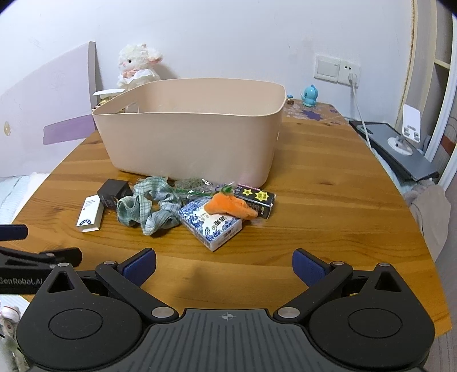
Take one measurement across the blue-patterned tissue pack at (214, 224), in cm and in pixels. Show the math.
Physical size: about 6.6 cm
Edge pixels: (191, 201), (229, 239)
Size in pixels = sqrt((229 - 191)^2 + (239 - 201)^2) = 54 px
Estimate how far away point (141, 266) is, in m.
0.107
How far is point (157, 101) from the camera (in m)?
0.422
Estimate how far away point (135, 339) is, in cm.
4.3
